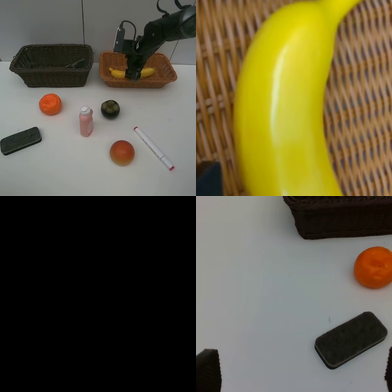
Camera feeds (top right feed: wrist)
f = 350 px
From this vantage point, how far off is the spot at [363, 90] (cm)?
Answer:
19.6 cm
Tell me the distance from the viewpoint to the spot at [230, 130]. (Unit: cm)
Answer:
16.5 cm
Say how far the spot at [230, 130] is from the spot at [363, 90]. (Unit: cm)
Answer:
7.8 cm
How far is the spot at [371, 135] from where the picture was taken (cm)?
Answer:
20.0 cm
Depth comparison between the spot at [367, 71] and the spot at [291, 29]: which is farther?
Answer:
the spot at [367, 71]
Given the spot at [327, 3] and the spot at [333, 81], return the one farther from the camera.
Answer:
the spot at [333, 81]
